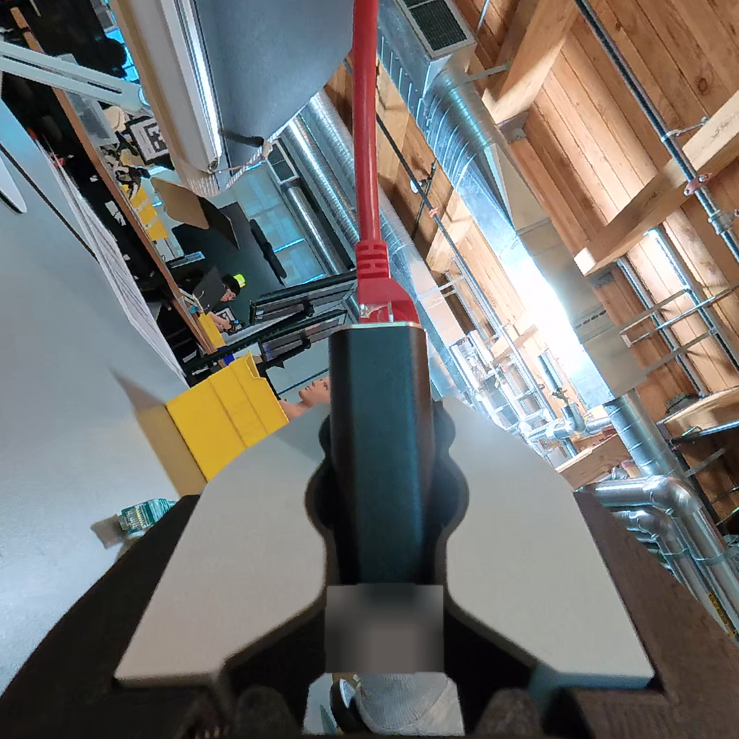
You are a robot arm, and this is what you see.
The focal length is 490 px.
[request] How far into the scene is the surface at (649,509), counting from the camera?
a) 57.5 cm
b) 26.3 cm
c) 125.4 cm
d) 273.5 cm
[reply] d
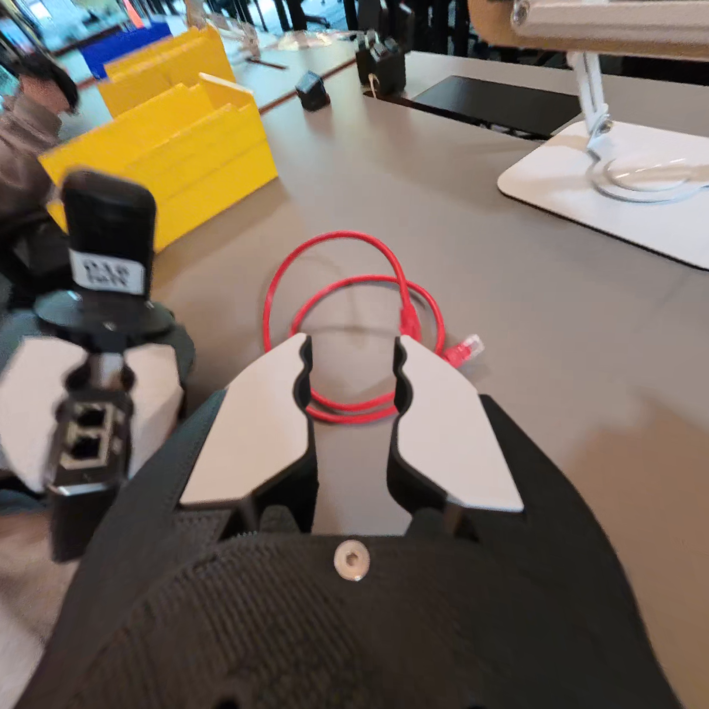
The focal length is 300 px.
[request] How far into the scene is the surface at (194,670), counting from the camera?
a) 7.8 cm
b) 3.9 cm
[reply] b
